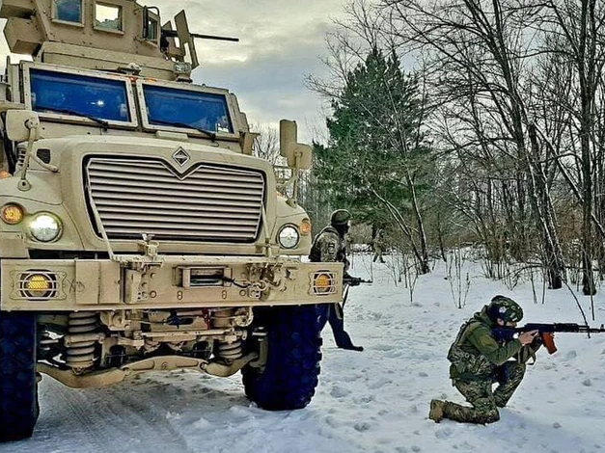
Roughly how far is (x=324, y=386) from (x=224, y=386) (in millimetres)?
890

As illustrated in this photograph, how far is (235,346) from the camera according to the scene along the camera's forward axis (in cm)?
498

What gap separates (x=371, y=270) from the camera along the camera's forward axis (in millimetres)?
16969

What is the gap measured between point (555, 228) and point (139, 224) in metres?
8.27

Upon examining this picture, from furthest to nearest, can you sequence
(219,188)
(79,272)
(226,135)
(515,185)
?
(515,185) > (226,135) > (219,188) > (79,272)

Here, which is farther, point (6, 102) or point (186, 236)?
point (6, 102)

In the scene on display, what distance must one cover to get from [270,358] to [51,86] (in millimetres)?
2916

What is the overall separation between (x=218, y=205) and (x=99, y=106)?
1.76 meters

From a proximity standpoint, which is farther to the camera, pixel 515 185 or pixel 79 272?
pixel 515 185

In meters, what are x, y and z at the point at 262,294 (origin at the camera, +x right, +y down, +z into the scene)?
(-0.26, 0.45, 4.47)

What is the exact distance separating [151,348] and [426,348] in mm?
3990

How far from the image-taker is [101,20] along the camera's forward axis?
753 centimetres

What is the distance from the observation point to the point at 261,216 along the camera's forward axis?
15.8 feet

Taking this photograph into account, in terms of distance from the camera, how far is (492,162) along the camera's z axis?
12.9 metres

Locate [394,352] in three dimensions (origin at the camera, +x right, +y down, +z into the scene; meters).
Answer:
(1.02, 1.40, 7.48)

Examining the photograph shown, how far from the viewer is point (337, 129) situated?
23.6 meters

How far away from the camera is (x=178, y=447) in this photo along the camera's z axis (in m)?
4.27

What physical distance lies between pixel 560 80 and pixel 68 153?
1129 cm

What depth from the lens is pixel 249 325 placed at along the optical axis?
16.1ft

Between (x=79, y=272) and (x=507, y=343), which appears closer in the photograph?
(x=79, y=272)

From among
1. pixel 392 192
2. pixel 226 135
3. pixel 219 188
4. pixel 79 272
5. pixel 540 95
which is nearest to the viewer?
pixel 79 272

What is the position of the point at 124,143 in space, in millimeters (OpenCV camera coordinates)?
(-1178, -555, 4546)

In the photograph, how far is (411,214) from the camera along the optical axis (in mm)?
20542
